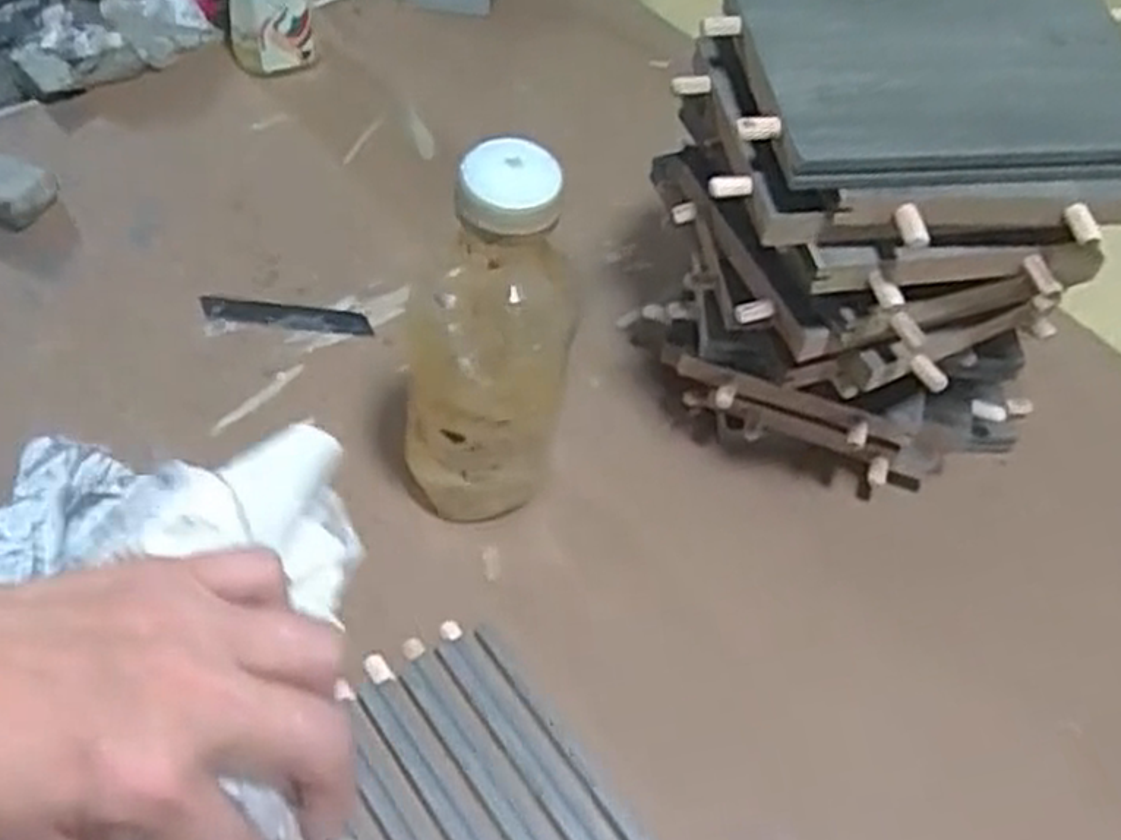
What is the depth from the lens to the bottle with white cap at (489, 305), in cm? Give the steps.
Edges: (496, 136), (487, 522)
Physical size across the view ≈ 16.9 cm
Apparent size = sqrt((496 - 487)^2 + (522 - 136)^2) = 386 px
Focal length ≈ 1120 px
Depth = focal length * physical size / apparent size = 1120 * 16.9 / 386 = 49.0 cm
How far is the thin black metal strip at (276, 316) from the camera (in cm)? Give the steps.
Edges: (202, 309), (371, 325)
Physical size across the view ≈ 9.8 cm
Apparent size = sqrt((371 - 202)^2 + (325 - 309)^2) = 170 px
Depth = focal length * physical size / apparent size = 1120 * 9.8 / 170 = 64.6 cm
